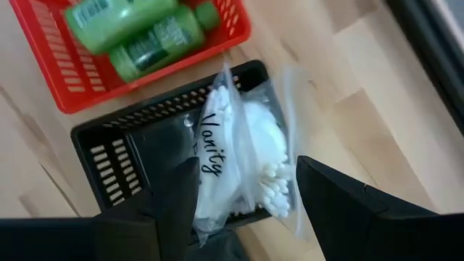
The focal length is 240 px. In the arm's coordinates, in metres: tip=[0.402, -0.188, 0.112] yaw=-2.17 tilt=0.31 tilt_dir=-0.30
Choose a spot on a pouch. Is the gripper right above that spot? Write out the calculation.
Pouch: pixel (239, 156)
Spot straight below the gripper: (254, 154)
Gap right in the picture ≈ -0.008 m
Gap up in the picture ≈ -0.001 m
Picture right, in the arm's axes = (cos(yaw), sin(yaw)) = (cos(-2.17), sin(-2.17)) = (-0.564, -0.826)
Picture up, in the arm's axes = (-sin(yaw), cos(yaw)) = (0.826, -0.564)
Move = gap right · picture right + gap up · picture up = -0.008 · (-0.564, -0.826) + (-0.001) · (0.826, -0.564) = (0.004, 0.007) m
New position = tip + move = (0.402, -0.188) + (0.004, 0.007) = (0.406, -0.181) m
Length of the move = √(0.004² + 0.007²) = 0.008 m
Lined up (within 0.02 m)? 0.008 < 0.02, so yes
